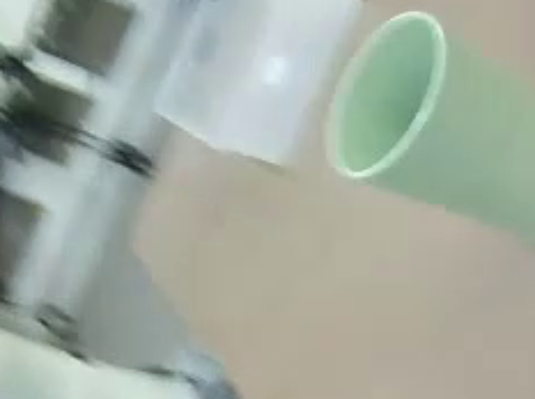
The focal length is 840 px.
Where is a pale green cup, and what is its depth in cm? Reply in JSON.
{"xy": [432, 122], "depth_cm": 36.1}
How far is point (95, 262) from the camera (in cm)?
431.6
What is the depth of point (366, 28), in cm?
79.1
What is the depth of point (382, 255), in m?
0.633
